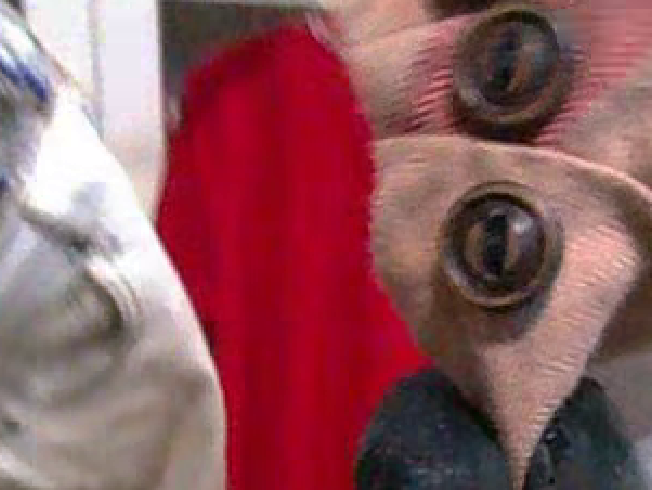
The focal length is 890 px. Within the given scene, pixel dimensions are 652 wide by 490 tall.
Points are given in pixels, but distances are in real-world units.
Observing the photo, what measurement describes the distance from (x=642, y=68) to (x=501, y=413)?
33 millimetres

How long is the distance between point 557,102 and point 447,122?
1.2 cm

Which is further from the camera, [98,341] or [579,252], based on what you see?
[98,341]

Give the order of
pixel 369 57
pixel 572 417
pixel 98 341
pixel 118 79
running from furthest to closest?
pixel 118 79
pixel 98 341
pixel 369 57
pixel 572 417

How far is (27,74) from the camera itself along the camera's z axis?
1.542ft

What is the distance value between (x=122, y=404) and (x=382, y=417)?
1.387ft

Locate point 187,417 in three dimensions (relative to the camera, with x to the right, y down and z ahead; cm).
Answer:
(-7.6, 9.6, 49.0)

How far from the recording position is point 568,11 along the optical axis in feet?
0.269

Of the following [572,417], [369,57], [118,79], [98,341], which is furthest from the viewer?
[118,79]

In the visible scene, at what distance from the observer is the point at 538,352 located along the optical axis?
2.78 inches

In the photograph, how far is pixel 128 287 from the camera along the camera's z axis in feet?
1.448

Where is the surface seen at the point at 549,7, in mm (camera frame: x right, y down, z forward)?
(21, -22, 83)

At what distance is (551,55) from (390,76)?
19 mm

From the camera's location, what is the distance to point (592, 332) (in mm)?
72

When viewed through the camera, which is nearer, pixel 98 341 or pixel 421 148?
pixel 421 148

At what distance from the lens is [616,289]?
7.2 cm

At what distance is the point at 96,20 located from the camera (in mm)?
882

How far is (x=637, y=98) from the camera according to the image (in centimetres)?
7.7

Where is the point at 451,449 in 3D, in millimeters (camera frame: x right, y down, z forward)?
(10, 16, 68)

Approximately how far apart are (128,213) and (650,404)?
36.6cm

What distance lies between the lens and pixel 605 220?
7.2 cm

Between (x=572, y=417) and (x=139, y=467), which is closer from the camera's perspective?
(x=572, y=417)
